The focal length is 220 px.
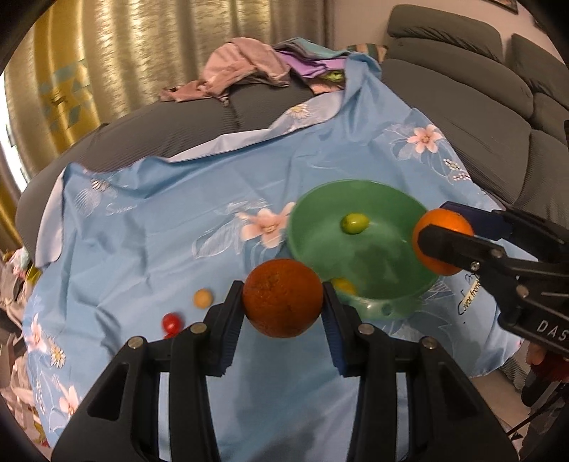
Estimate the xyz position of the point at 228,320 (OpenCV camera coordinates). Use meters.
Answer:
(-0.023, 0.036, 0.082)

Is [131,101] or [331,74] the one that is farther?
[131,101]

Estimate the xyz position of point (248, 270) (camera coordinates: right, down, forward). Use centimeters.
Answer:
(-5.2, 5.4, 30.1)

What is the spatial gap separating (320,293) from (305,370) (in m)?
0.16

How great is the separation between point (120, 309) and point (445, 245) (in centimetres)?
38.5

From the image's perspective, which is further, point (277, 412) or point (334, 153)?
point (334, 153)

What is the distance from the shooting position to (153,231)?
0.37 metres

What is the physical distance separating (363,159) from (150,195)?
55.6 cm

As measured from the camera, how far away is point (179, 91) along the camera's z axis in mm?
476

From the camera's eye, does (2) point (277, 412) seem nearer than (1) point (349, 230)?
Yes

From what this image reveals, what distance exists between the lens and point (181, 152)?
0.47 m

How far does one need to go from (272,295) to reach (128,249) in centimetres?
34.3

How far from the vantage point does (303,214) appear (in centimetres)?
29.9

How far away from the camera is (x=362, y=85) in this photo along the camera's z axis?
55.1 centimetres

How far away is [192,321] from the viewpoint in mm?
254

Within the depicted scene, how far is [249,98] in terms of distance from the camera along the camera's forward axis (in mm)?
532

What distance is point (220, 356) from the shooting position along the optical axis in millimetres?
65

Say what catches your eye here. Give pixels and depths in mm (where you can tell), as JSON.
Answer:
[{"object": "red fruit", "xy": [172, 322], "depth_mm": 234}, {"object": "small tan fruit", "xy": [203, 297], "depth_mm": 260}, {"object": "blue floral cloth", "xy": [170, 227], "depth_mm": 372}, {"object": "yellow fruit", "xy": [343, 285]}, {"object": "green fruit", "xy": [353, 223], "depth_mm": 328}, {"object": "grey sofa", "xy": [479, 117]}]
